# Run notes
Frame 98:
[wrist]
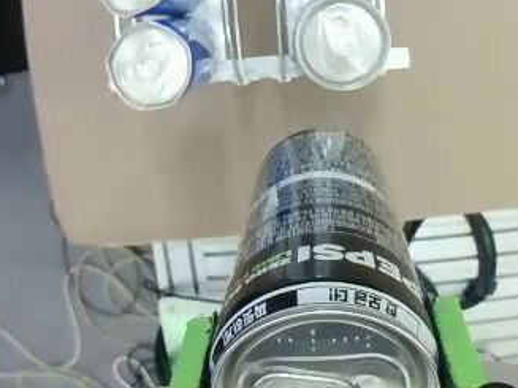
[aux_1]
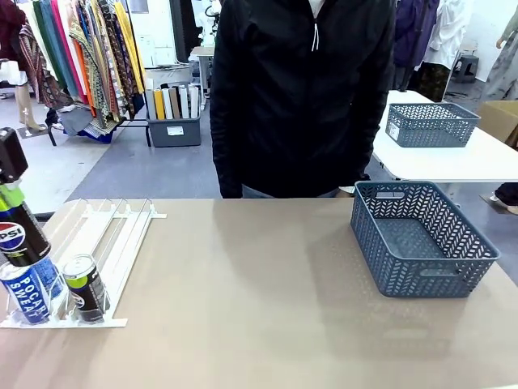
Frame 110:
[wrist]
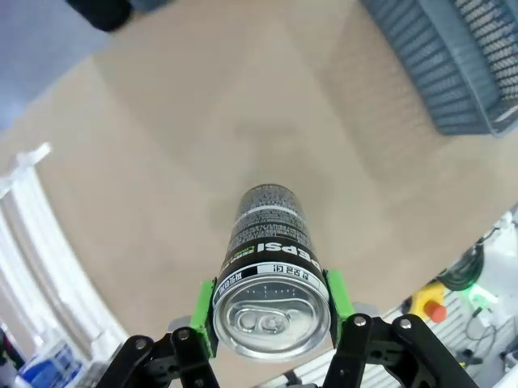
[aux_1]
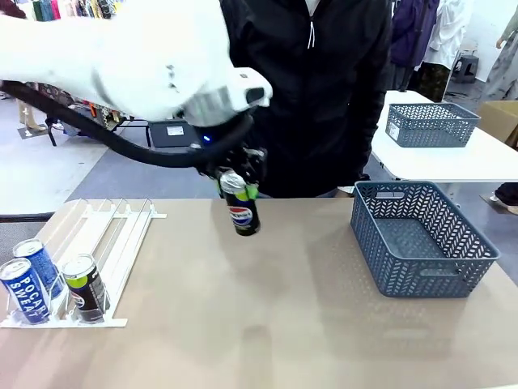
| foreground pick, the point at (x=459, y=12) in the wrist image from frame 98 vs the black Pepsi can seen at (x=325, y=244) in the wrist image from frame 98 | the black Pepsi can seen at (x=325, y=244) in the wrist image from frame 98 |
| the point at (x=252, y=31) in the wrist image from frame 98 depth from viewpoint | 45.0 centimeters |
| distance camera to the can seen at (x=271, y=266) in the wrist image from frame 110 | 12.3 centimeters |
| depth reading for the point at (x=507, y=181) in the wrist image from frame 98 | 47.9 centimeters |
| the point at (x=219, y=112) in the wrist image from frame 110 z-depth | 37.7 centimeters |
